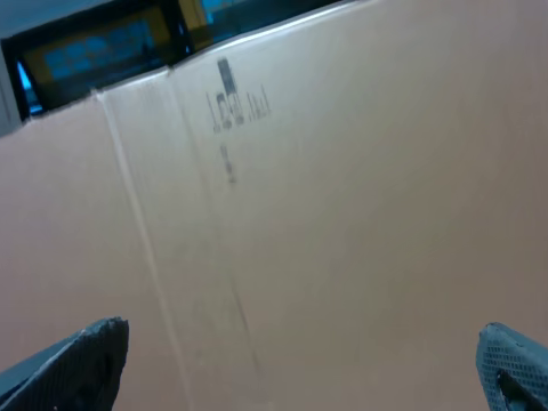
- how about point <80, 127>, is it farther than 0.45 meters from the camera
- yes
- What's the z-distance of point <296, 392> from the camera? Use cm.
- 65.4 centimeters
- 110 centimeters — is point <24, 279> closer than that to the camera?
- yes
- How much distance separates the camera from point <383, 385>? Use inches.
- 24.7 inches
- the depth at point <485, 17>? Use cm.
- 60.6 centimeters
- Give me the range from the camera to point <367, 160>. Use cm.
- 63.5 centimeters
